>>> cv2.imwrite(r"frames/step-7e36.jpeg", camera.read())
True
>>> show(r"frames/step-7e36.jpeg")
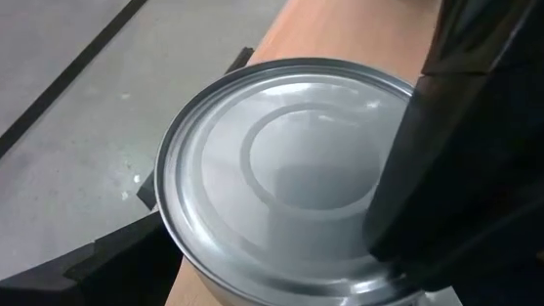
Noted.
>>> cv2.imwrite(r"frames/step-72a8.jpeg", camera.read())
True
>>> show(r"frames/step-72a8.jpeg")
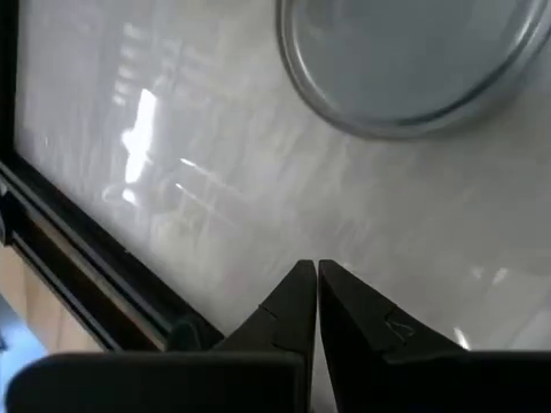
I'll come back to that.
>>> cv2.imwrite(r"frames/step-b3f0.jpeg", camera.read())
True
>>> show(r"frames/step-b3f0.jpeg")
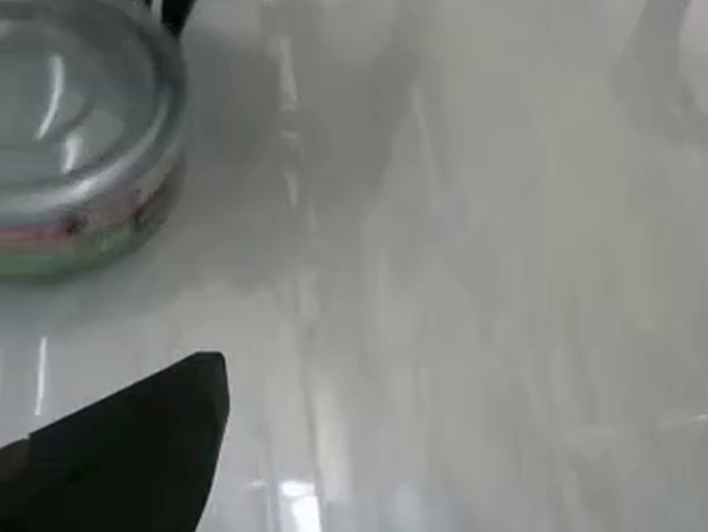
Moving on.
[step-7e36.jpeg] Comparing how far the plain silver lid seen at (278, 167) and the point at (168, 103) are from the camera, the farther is the point at (168, 103).
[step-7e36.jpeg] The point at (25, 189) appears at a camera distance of 120.5 centimeters.
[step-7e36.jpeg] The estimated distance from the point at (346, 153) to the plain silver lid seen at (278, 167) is 1.9 centimeters.
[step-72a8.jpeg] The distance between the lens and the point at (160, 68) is 21.5 centimeters.
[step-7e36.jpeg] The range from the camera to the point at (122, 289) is 7.0 centimeters.
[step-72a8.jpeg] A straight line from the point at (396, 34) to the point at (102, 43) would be 19.0 centimeters long.
